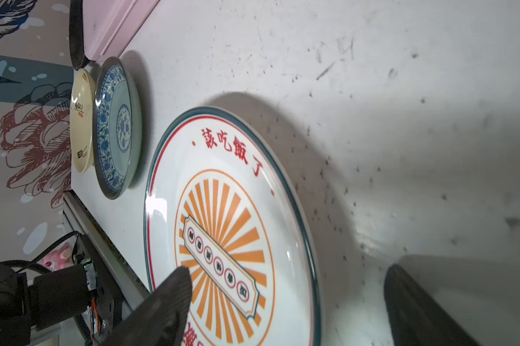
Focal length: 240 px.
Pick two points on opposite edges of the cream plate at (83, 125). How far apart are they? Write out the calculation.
Real size ≈ 15.3 cm
Edges: (80, 172), (83, 68)
Size in pixels = √((83 − 80)² + (172 − 68)²) = 104 px
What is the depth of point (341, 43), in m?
0.109
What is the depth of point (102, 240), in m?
0.382
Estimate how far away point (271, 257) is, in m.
0.132
